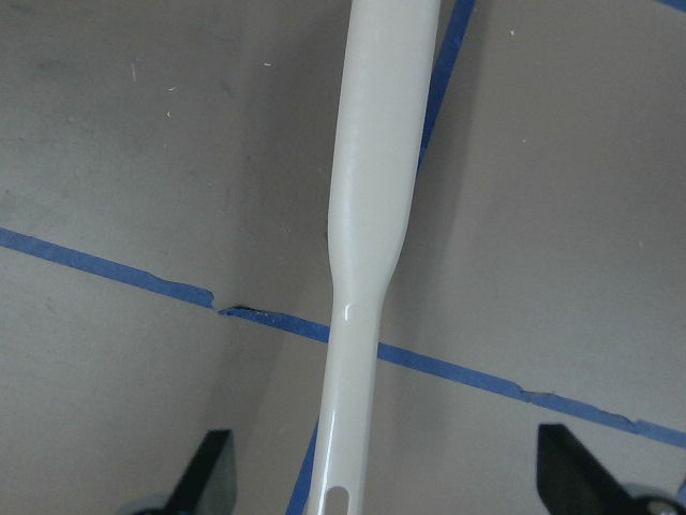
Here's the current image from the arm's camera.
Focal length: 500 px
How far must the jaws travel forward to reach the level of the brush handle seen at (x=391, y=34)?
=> 2.8 inches
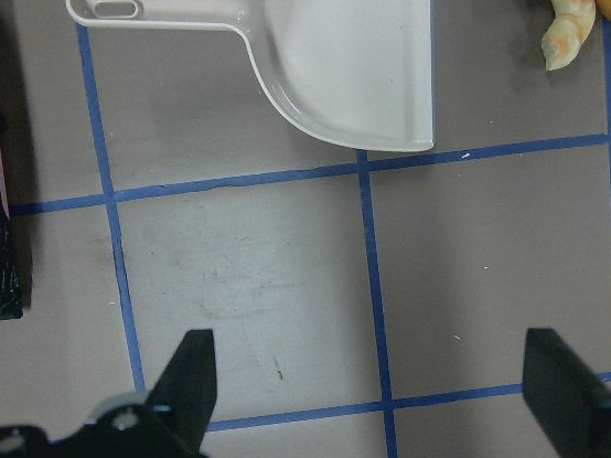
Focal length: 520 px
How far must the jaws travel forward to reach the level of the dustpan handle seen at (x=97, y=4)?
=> 9.9 inches
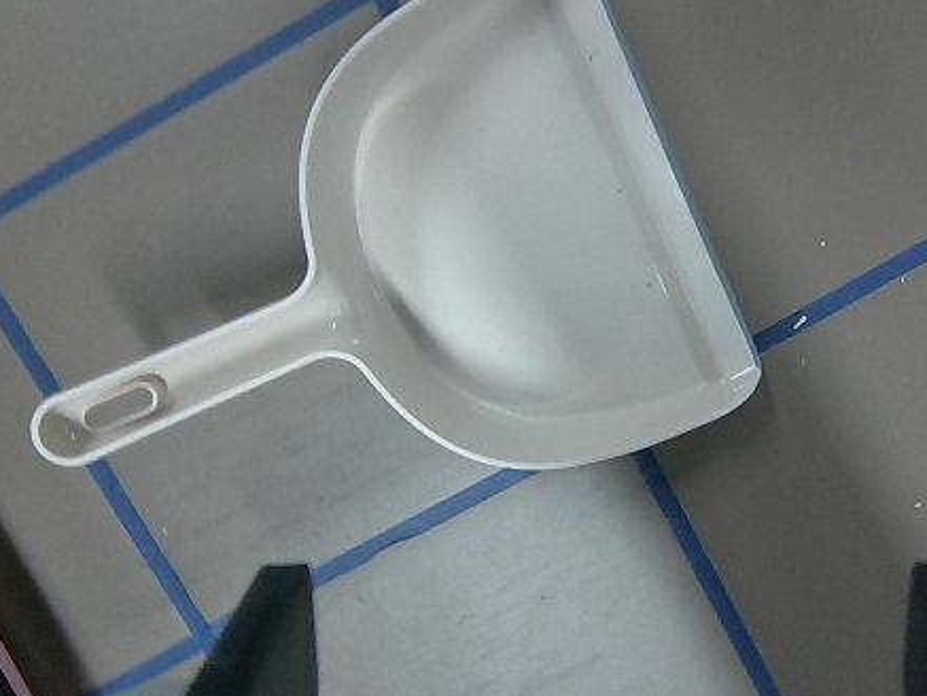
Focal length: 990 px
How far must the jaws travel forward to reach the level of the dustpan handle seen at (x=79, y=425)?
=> 9.1 inches
